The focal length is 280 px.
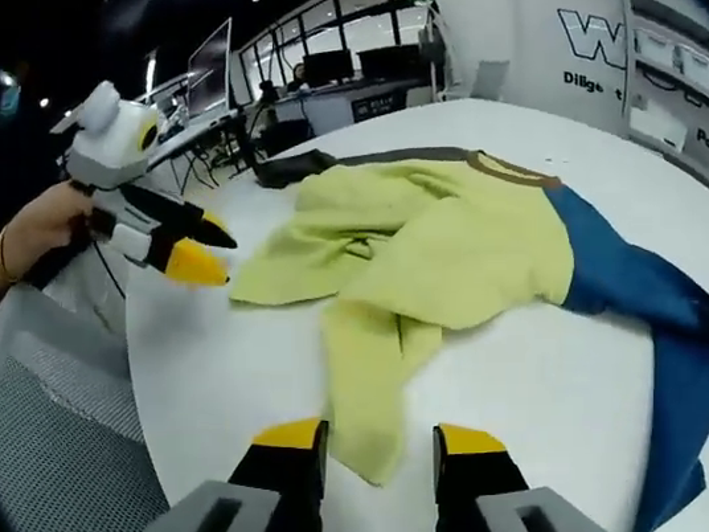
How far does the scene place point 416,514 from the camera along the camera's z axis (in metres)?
0.083

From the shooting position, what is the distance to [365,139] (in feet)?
1.673

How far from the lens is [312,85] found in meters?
2.285

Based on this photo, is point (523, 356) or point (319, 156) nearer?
point (523, 356)

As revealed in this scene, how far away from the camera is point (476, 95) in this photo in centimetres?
172.1

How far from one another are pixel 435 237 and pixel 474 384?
4.10 inches

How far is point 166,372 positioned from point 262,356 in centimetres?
9.4

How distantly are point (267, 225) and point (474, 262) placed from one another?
223 millimetres

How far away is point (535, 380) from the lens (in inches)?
4.69

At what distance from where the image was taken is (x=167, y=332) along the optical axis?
0.685ft

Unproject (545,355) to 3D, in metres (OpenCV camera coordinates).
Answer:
(0.111, 0.049, 0.128)

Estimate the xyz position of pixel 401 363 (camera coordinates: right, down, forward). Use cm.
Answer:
(2.6, 5.3, 14.4)

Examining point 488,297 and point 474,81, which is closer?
point 488,297

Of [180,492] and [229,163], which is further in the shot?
[229,163]

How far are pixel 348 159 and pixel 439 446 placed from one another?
1.322 ft

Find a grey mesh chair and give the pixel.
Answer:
[53,455]

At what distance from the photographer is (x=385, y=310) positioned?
0.526 feet

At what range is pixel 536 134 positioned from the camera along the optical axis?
46.0cm
